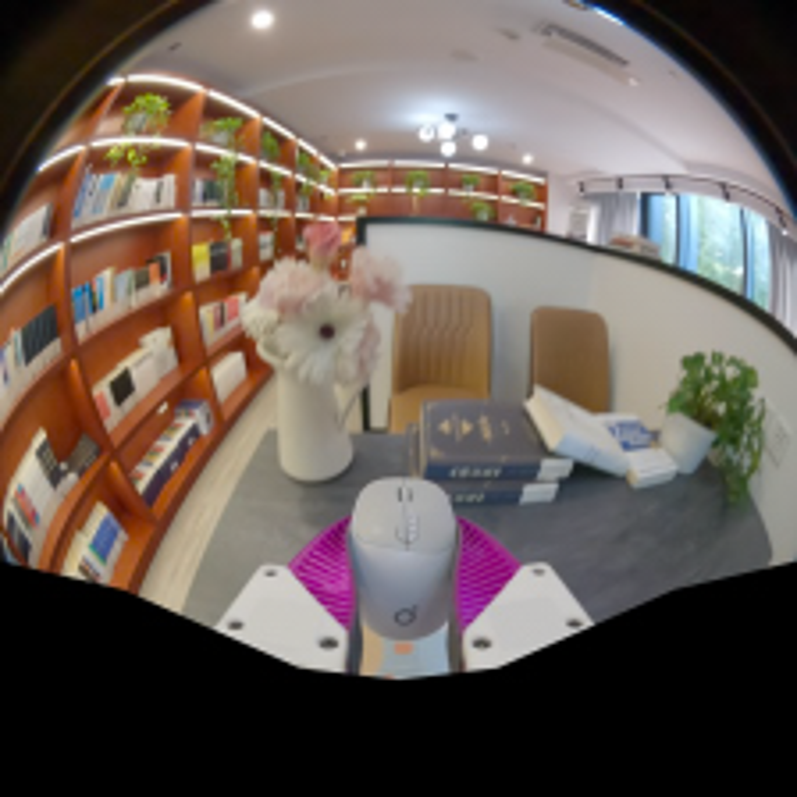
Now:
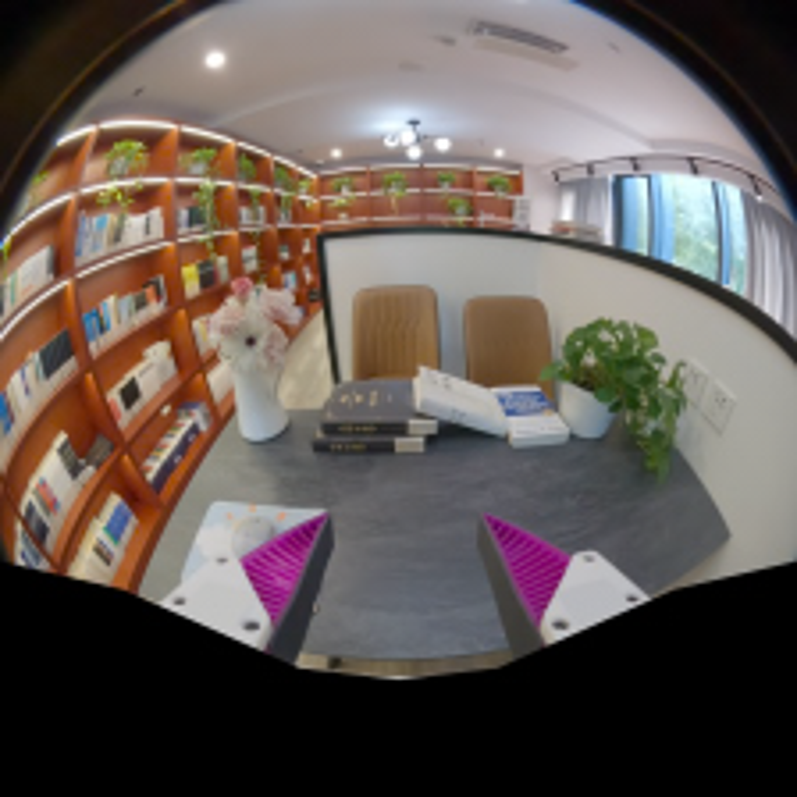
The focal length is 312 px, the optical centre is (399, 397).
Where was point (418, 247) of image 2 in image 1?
[472, 243]
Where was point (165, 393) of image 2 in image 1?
[163, 388]
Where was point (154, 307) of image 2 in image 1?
[157, 288]
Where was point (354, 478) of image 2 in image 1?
hidden
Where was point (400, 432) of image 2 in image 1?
[530, 476]
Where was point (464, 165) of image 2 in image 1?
[489, 169]
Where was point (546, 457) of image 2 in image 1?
[662, 497]
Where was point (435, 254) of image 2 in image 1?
[490, 253]
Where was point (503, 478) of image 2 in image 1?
[637, 527]
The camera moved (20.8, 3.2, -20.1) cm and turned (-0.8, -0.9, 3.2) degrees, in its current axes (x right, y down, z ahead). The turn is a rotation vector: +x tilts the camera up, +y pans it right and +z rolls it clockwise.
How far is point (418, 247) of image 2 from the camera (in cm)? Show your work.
Match in image 1: (472, 243)
Lens distortion: too large to triangulate
Estimated depth: about 141.7 cm
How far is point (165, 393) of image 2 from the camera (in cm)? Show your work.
Match in image 1: (163, 388)
Lens distortion: too large to triangulate
Estimated depth: about 142.0 cm
